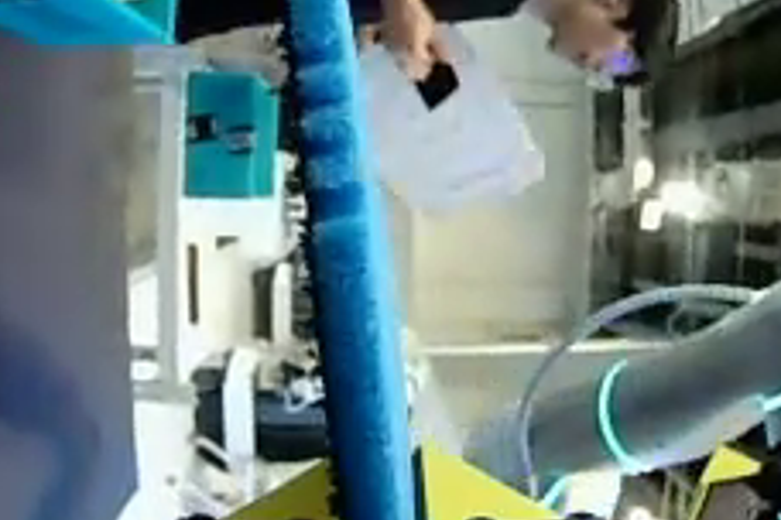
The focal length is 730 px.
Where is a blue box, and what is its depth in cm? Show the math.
Pixel: (227, 104)
Opposite edges: (232, 73), (232, 196)
Apparent span = 196 - 73 = 123 px
Real span ≈ 27.5 cm
Distance from the camera = focal length * real span / apparent span = 730 * 27.5 / 123 = 163.2 cm
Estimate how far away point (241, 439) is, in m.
3.954
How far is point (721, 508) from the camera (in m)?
0.202
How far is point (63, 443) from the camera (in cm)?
73.5
